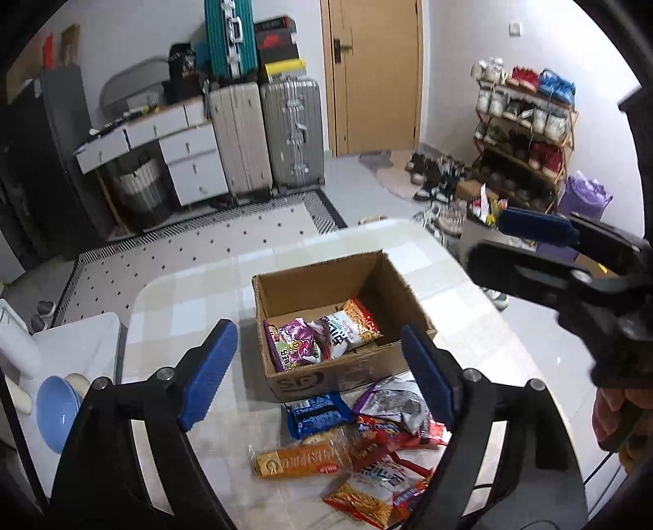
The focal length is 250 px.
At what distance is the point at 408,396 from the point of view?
0.27 m

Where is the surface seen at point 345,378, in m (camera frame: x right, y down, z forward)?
(0.028, 0.147, 0.281)

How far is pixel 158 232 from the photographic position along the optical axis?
1505mm

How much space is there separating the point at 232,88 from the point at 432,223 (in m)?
1.41

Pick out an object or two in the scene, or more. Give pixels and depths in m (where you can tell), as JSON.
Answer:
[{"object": "silvery bag", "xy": [394, 402], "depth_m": 0.264}, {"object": "wooden door", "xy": [372, 73], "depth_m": 1.880}, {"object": "blue packet", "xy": [314, 414], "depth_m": 0.272}, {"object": "checked tablecloth", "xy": [192, 310], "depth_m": 0.432}, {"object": "orange biscuit pack", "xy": [302, 459], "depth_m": 0.224}, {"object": "purple snack bag", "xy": [296, 345]}]

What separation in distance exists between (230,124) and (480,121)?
1756 millimetres

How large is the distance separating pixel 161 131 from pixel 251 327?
1463 millimetres

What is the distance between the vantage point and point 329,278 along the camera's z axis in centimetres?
39.9

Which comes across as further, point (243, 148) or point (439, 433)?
point (243, 148)

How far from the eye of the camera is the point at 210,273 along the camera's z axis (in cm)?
50.3

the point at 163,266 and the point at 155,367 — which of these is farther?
the point at 163,266

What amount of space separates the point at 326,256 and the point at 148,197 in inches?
61.08

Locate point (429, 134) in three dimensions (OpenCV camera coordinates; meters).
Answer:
(1.193, -1.365, 2.371)

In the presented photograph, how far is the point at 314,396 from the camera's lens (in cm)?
29.8

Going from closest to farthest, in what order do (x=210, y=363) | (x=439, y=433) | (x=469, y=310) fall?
(x=210, y=363) < (x=439, y=433) < (x=469, y=310)

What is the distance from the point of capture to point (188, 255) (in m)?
1.31

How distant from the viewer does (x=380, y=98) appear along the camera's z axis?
6.785ft

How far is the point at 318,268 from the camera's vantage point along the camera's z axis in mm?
385
